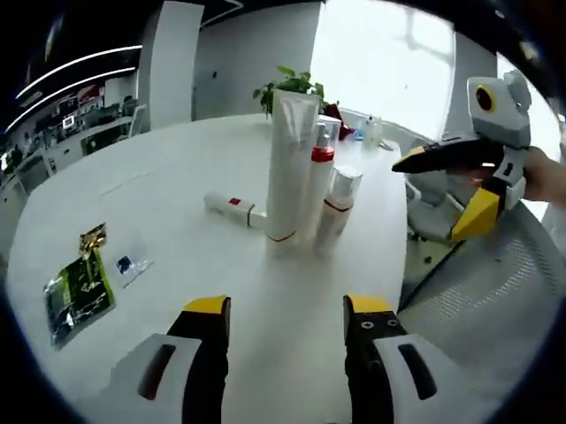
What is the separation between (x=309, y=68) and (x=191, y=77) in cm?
177.0

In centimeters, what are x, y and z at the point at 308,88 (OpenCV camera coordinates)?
(10.4, -60.1, 77.0)

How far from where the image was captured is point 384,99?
1686 mm

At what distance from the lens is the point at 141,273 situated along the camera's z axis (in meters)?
0.171

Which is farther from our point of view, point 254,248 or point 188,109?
point 188,109

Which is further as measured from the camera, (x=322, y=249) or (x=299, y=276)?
(x=322, y=249)

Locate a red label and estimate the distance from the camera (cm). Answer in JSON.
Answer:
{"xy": [235, 201], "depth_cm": 27.3}

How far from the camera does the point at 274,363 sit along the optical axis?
12.8 centimetres

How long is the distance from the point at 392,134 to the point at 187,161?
214.5 cm

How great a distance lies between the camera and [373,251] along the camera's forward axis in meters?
0.267

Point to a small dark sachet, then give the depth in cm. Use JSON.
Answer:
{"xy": [129, 263], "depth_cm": 17.5}

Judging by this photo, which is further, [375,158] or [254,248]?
[375,158]

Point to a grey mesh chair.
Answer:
(494, 309)

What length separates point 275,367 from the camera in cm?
12.4

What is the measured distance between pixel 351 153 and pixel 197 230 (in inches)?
27.05

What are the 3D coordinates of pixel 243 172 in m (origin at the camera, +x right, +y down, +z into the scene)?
(-0.101, -0.091, 0.425)

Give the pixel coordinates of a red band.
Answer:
(339, 205)

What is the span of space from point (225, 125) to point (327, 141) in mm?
870

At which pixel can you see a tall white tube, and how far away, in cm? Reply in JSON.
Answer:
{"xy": [290, 168], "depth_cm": 16.5}

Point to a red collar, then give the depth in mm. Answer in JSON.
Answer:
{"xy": [323, 154], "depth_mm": 195}

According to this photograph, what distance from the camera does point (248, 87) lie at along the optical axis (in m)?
2.360

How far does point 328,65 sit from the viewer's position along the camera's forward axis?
177.3 centimetres

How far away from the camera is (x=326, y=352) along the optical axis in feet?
0.460
